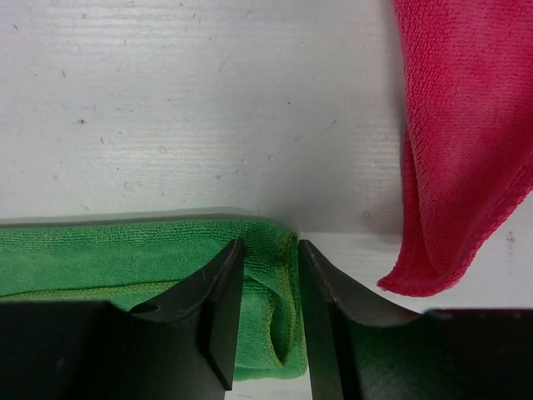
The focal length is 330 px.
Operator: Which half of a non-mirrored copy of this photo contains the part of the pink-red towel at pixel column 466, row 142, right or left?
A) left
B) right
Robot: B) right
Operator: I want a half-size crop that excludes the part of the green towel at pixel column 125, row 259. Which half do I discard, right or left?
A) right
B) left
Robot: B) left
